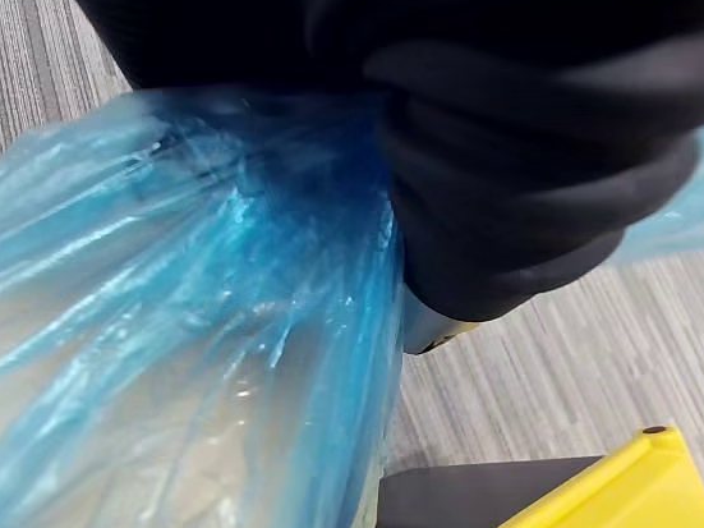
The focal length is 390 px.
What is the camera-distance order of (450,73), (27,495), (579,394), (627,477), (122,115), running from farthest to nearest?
1. (579,394)
2. (627,477)
3. (122,115)
4. (27,495)
5. (450,73)

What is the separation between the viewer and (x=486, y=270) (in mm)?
73

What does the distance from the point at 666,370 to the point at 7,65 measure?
1.847 meters

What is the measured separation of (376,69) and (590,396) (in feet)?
3.974

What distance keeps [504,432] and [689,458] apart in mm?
508

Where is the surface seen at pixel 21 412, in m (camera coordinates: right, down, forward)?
(-0.083, 0.037, 0.095)

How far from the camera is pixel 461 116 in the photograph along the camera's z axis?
57mm

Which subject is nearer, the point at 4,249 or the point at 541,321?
the point at 4,249

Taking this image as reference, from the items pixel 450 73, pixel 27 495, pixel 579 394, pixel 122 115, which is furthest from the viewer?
pixel 579 394

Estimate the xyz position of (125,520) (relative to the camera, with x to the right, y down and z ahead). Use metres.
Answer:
(-0.056, 0.064, 0.093)

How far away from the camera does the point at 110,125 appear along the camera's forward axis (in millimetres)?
111

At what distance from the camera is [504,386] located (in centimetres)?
88.6

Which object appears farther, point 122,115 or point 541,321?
point 541,321

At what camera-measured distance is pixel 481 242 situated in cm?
6.8

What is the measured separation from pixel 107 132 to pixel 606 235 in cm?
12.6

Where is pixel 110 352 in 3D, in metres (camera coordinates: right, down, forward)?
(-0.064, 0.023, 0.101)

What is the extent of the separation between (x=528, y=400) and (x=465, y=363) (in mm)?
200

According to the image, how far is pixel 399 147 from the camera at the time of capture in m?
0.066

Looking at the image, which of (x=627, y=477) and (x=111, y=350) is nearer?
(x=111, y=350)

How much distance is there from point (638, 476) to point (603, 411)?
0.829m

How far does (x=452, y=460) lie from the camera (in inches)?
29.85

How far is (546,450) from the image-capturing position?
0.874 metres

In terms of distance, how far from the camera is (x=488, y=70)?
0.050 m
